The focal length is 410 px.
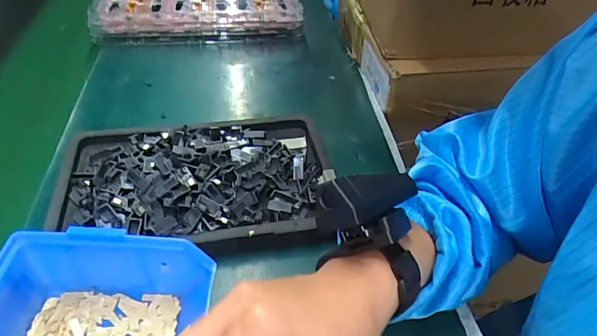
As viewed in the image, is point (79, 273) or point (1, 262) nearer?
point (1, 262)

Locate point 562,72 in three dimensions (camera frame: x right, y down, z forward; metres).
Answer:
(0.159, -0.058, 0.248)

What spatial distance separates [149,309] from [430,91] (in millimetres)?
352

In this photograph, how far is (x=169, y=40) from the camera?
58.1cm

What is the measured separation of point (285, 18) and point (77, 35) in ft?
1.227

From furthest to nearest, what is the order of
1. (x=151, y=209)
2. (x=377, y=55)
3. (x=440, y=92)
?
(x=377, y=55) → (x=440, y=92) → (x=151, y=209)

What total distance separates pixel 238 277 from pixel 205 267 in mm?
51

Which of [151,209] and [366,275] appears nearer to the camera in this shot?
[366,275]

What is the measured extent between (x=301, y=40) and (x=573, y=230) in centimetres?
47.3

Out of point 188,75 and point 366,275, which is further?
point 188,75

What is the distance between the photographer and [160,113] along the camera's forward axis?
0.489 m

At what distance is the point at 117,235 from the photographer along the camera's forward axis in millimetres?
274

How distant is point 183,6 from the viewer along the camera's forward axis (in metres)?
0.600

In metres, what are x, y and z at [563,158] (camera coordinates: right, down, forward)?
(0.158, -0.006, 0.246)

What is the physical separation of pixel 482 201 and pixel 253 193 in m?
0.182

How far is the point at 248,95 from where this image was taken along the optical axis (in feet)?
1.672

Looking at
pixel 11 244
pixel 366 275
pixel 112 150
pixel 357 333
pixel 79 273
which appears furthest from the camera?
pixel 112 150

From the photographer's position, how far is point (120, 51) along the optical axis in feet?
1.855

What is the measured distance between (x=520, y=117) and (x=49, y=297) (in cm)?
36.4

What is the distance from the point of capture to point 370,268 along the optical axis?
0.795 feet

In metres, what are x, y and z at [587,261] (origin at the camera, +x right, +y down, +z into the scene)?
(0.158, 0.051, 0.226)

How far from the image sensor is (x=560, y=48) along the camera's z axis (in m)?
0.263

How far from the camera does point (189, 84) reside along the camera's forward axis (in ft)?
1.781
